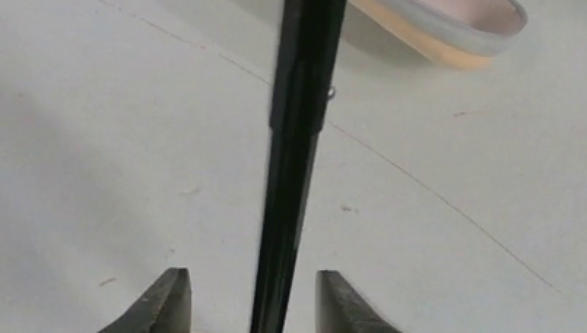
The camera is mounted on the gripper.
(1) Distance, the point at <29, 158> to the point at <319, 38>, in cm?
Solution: 24.5 centimetres
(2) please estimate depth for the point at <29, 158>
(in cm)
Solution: 29.0 centimetres
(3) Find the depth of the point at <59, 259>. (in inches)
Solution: 10.6 inches
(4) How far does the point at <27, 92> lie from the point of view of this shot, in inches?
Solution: 12.0 inches
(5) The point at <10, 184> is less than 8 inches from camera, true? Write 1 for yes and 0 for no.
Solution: 0
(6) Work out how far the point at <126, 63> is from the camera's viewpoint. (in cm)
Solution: 31.1 centimetres
